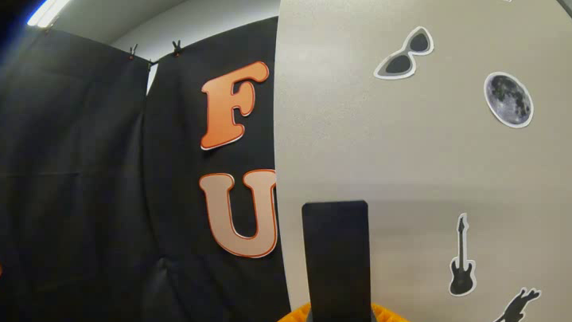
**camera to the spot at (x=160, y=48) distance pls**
109.5 centimeters

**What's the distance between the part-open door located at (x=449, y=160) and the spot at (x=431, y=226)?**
4.9 centimeters

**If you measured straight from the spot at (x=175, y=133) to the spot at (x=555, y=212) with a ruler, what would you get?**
105.4 centimeters

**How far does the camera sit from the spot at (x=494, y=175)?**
12.3 centimeters

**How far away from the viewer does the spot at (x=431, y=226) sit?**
13.3 centimeters

